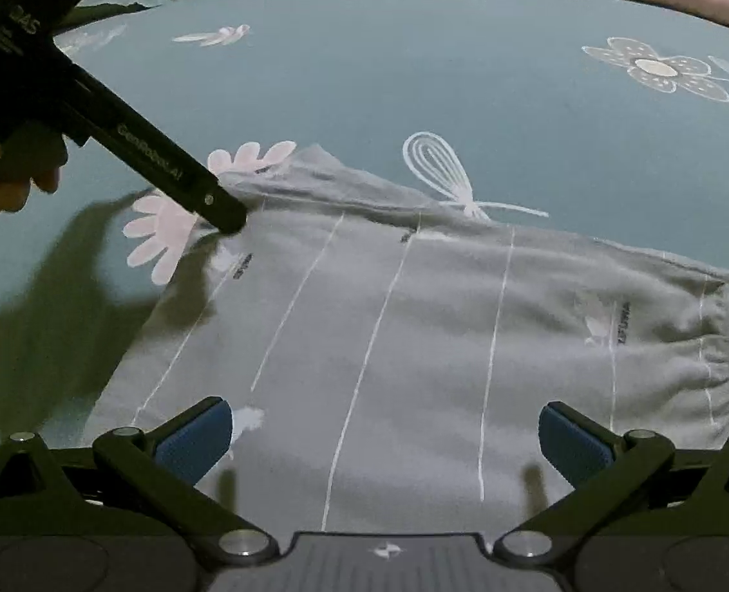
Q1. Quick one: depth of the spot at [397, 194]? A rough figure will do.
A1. Roughly 10 inches.

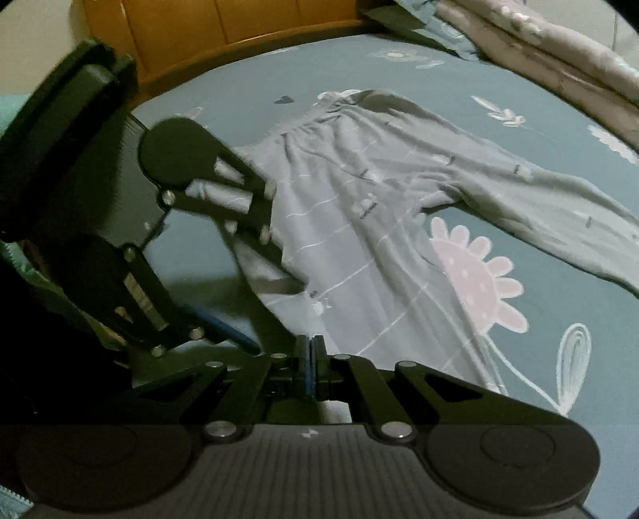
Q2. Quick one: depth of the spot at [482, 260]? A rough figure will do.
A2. Roughly 9 inches.

